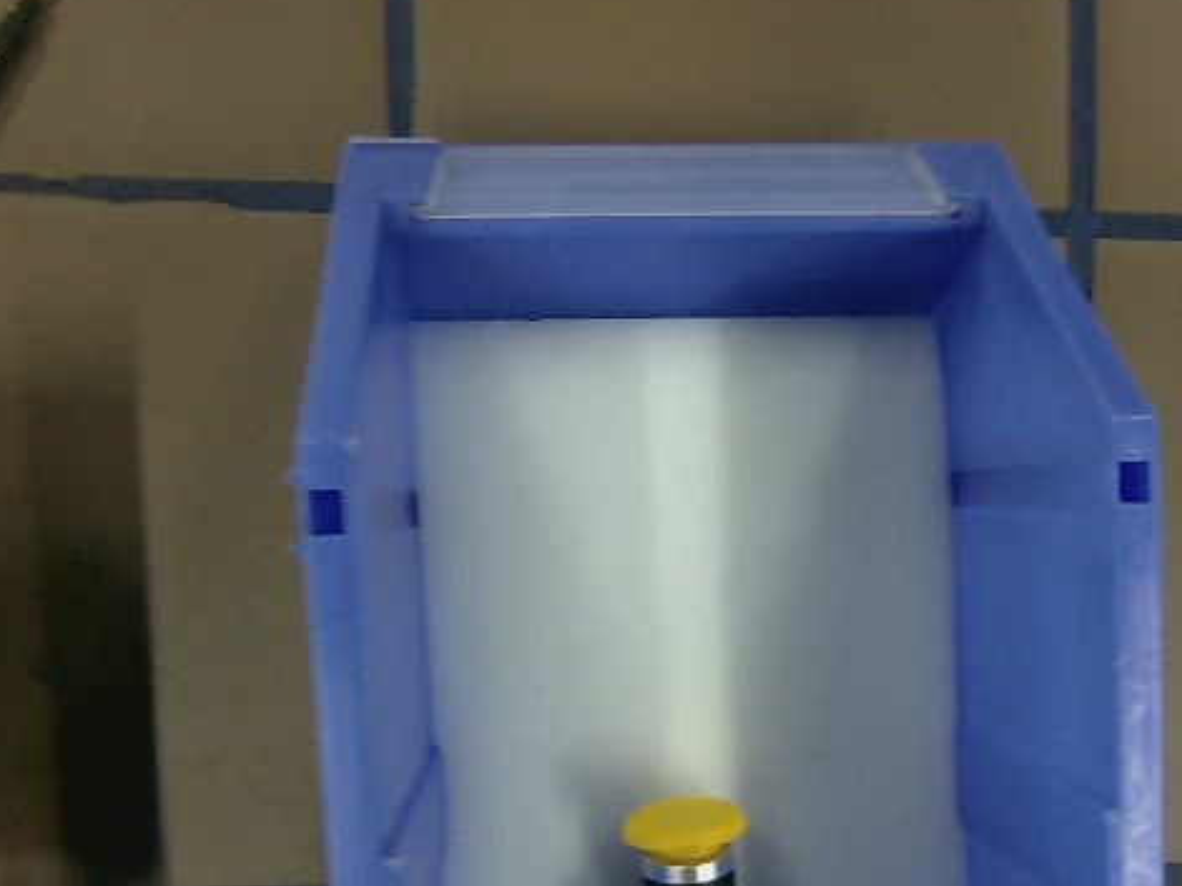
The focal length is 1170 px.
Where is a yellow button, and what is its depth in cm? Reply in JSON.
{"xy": [688, 829], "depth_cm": 35.8}
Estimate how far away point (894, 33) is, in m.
0.41
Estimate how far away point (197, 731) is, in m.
0.40
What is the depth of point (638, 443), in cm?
38.0
